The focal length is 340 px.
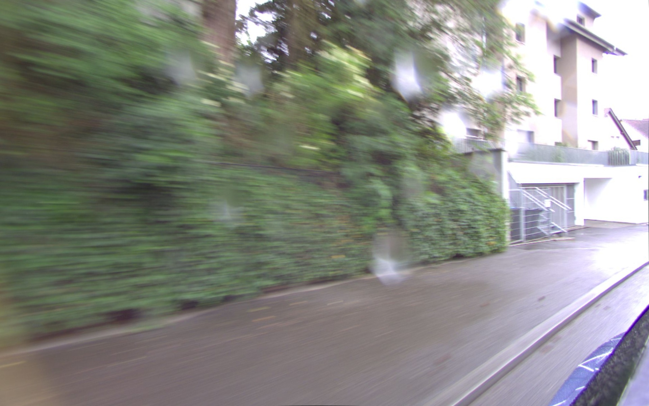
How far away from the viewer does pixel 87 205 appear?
3215 millimetres

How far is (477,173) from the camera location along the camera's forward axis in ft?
29.4

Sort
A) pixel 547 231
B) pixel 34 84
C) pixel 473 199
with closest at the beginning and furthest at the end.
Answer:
pixel 34 84 < pixel 473 199 < pixel 547 231

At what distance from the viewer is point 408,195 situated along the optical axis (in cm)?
635

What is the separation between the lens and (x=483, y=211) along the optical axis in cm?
822

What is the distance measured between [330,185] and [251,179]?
144 centimetres

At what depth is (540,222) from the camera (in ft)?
37.3

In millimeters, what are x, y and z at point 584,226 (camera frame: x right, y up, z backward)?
(14096, -1380, -17873)

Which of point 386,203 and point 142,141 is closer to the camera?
point 142,141

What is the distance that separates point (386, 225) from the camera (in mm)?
6222

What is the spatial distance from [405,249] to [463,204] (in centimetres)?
213

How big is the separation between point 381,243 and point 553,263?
4285mm

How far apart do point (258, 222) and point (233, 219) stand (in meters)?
0.32

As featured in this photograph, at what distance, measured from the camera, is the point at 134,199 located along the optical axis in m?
3.59

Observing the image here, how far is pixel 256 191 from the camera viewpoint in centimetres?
461

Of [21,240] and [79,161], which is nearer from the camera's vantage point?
[21,240]

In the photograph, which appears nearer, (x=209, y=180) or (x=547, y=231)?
(x=209, y=180)

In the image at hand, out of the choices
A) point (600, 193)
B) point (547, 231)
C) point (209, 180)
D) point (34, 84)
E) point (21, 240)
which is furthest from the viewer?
point (600, 193)

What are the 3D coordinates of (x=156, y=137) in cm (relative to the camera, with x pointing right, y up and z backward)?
(-153, 55, -314)

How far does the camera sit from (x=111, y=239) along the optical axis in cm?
326

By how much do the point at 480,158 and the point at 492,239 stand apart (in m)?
2.36

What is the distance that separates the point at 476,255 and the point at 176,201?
7068mm

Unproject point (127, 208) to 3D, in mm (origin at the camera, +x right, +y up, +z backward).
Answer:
(-1987, -90, -3453)
